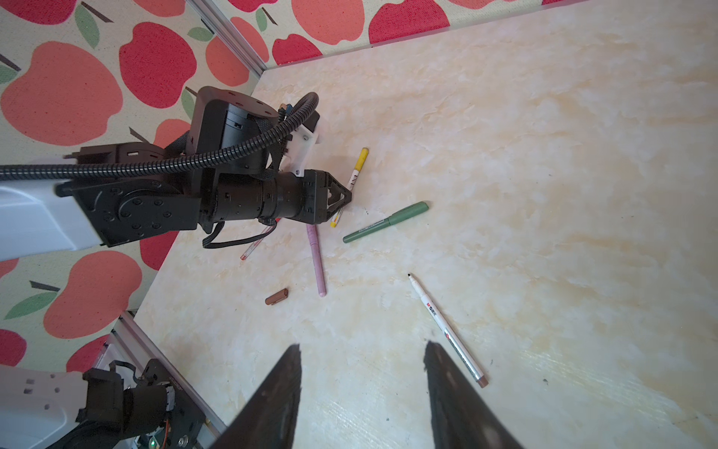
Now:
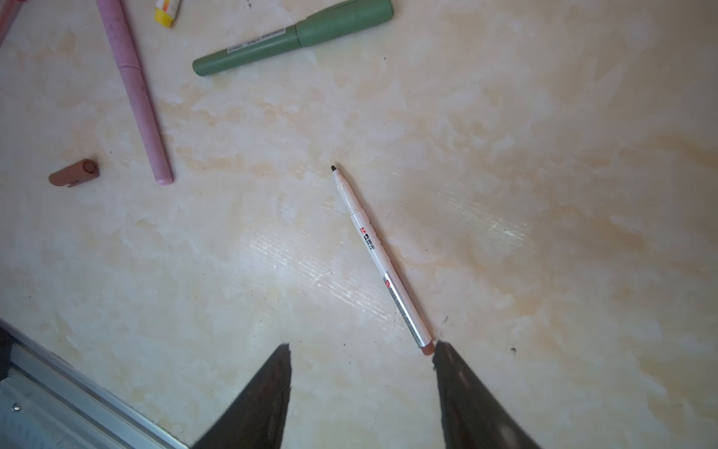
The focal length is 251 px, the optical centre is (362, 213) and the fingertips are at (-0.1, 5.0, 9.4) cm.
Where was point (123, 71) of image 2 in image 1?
[311, 245]
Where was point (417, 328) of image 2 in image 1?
[474, 370]
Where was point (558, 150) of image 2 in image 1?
[523, 250]
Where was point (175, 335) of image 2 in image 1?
[313, 400]
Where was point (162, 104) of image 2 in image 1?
[325, 258]
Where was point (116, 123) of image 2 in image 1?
[301, 270]
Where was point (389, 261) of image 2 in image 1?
[446, 323]
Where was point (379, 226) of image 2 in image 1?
[437, 304]
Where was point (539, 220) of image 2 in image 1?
[527, 287]
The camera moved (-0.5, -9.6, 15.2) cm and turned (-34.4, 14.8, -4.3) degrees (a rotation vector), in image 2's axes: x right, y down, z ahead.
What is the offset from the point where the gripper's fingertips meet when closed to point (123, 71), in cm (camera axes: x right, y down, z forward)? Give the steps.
Same point in image 1: (311, 245)
Lens distortion: small
With the camera's turn undone = (311, 245) rotated by (34.4, -14.8, 4.3) degrees = (228, 70)
Shift in x = 228 - 123 = 105 px
Pixels from centre = 228 - 362 = -134 px
Depth = (focal length · move right - pixels from centre · move ahead) / shift = (251 · (-0.5) - (-134) · 15.2) / 105 = (-125.5 - (-2036.8)) / 105 = 1911.3 / 105 = 18.2 cm
Right of the camera ≈ -17.4 cm
Down from the camera ≈ -9.6 cm
From the fingertips = (right, down, depth) - fingertips = (-17.4, -9.6, 18.2) - (-0.1, 5.0, 9.4) = (-17.3, -14.6, 8.8) cm
Between the fingers? no
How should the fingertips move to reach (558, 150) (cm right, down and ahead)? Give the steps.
Same point in image 1: (523, 250)
Lens distortion: small
With the camera's turn undone = (523, 250) rotated by (34.4, -14.8, 4.3) degrees = (453, 105)
Shift in x = 453 - 558 = -105 px
Pixels from centre = 453 - 362 = 91 px
Depth = (focal length · move right - pixels from centre · move ahead) / shift = (251 · (-0.5) - 91 · 15.2) / (-105) = (-125.5 - 1383.2) / (-105) = -1508.7 / (-105) = 14.4 cm
Right of the camera ≈ 11.2 cm
Down from the camera ≈ -3.4 cm
From the fingertips = (right, down, depth) - fingertips = (11.2, -3.4, 14.4) - (-0.1, 5.0, 9.4) = (11.3, -8.4, 5.0) cm
Between the fingers? no
